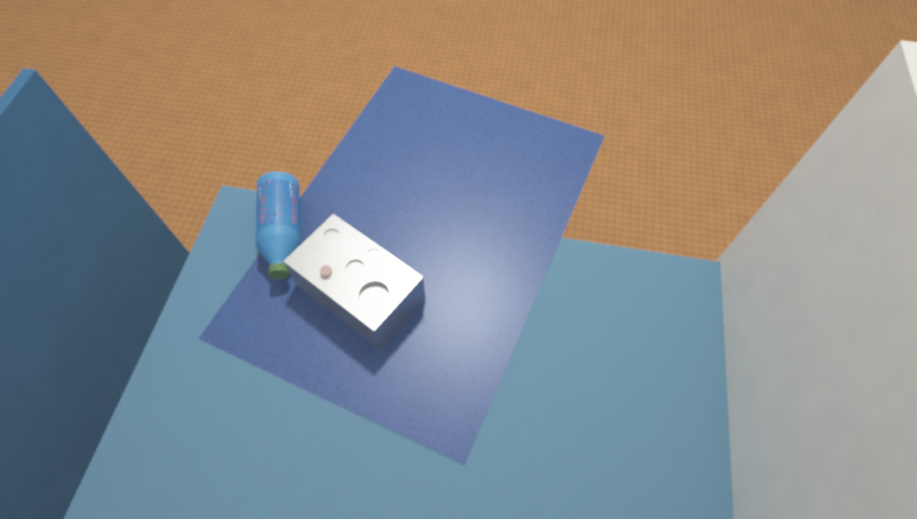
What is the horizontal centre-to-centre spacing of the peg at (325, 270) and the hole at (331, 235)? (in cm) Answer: approximately 6.5 centimetres
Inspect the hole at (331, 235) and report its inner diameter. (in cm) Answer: approximately 2.4 centimetres
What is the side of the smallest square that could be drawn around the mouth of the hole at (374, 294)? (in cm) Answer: approximately 4.6 centimetres
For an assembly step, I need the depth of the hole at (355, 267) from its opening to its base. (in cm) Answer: approximately 0.6 centimetres
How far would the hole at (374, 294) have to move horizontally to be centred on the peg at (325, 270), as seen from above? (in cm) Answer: approximately 8.1 centimetres
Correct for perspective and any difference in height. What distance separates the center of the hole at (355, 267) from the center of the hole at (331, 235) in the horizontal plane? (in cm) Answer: approximately 6.9 centimetres
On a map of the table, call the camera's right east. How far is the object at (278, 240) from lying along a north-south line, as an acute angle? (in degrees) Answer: approximately 9 deg
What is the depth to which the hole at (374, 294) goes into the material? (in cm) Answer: approximately 1.2 centimetres
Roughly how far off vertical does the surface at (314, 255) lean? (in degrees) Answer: approximately 90 deg
